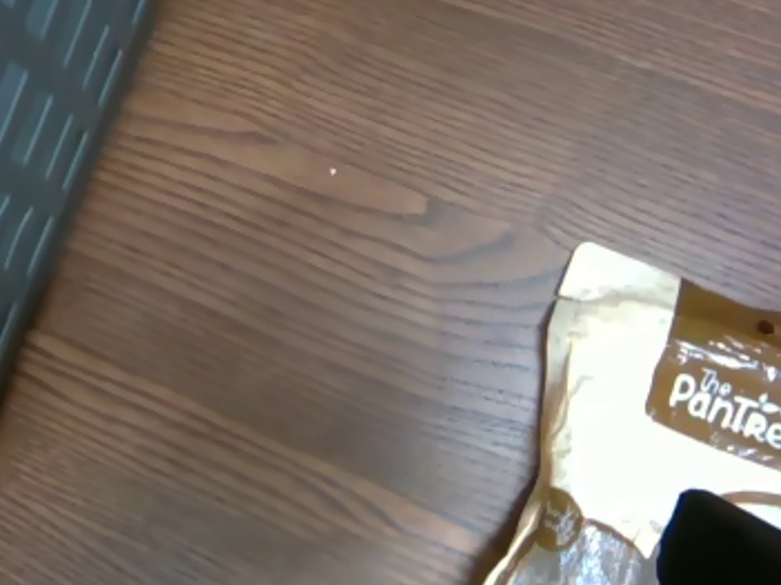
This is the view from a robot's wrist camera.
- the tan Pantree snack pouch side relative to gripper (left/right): right
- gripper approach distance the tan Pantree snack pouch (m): 0.16
